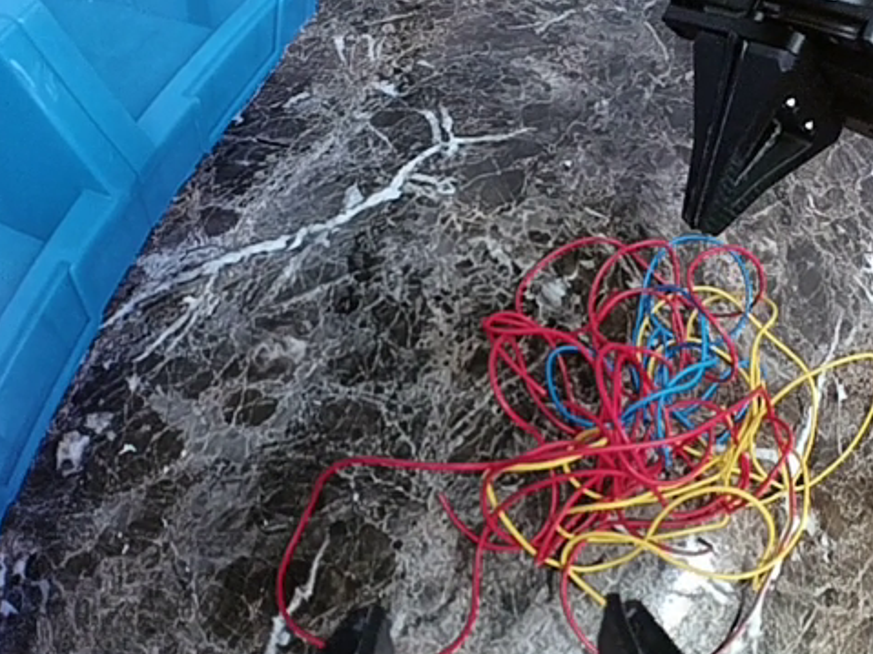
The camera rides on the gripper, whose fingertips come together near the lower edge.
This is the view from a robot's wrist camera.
the blue plastic bin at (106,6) forward distance from tips along the gripper's axis: 273mm
TCP correction for the blue plastic bin: 224mm left / 126mm up
